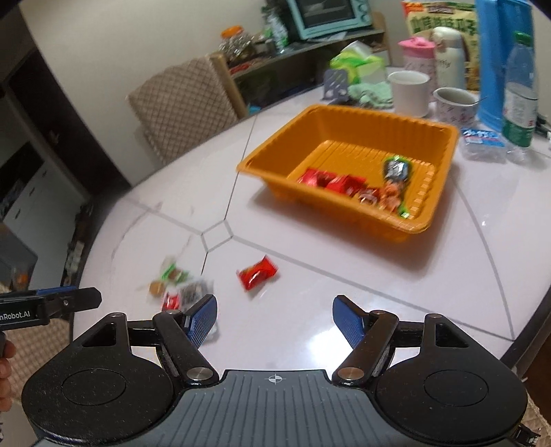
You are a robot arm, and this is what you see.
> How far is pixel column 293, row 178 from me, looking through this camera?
0.417 m
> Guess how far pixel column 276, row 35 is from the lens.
1.023 m
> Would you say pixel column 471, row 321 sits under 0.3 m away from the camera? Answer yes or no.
yes
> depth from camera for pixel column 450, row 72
0.346 m
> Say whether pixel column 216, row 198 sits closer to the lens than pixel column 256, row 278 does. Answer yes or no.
no
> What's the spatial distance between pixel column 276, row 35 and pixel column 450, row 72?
1.037 m
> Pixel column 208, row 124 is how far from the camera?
1.139 m
